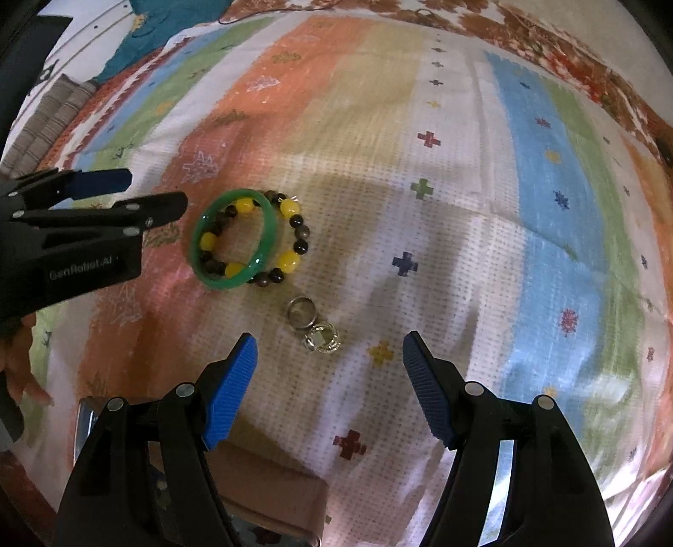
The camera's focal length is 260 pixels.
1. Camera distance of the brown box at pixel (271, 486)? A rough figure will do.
about 11 cm
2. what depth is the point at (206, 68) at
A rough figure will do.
about 26 cm
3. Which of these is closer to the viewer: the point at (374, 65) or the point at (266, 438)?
the point at (266, 438)
